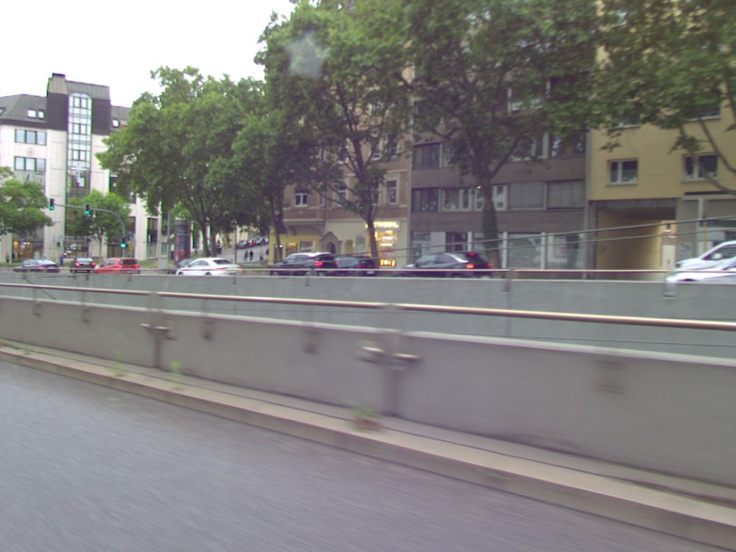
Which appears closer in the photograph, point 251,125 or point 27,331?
point 27,331

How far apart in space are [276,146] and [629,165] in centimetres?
2192

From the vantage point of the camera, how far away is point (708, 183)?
30402mm

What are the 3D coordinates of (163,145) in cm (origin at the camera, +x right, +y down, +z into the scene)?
(-1463, -911, 4274)

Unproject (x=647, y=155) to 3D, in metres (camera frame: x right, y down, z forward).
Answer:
(14.77, -6.23, 32.27)

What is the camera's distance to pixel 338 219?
4769 centimetres

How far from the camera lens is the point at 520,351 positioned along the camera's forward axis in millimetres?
14152

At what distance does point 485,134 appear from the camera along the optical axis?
91.8 ft

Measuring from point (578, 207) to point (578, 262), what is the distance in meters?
3.04

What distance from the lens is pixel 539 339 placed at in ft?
45.2

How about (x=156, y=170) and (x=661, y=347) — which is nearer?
(x=661, y=347)

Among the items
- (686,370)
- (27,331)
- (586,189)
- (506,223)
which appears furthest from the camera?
(506,223)

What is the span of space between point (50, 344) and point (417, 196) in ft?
119

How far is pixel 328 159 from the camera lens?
1632 inches

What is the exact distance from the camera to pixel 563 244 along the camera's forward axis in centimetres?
3823

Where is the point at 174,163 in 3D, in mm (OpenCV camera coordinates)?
(-16561, -9393, 51185)

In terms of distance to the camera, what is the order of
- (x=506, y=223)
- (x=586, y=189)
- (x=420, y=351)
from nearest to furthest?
(x=420, y=351) → (x=586, y=189) → (x=506, y=223)

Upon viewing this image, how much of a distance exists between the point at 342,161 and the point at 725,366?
3101cm

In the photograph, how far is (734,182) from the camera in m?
29.7

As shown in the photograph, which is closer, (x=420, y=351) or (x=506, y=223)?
(x=420, y=351)

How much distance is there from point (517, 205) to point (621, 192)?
632 cm

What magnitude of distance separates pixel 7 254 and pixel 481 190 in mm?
70681

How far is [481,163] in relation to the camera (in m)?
32.0
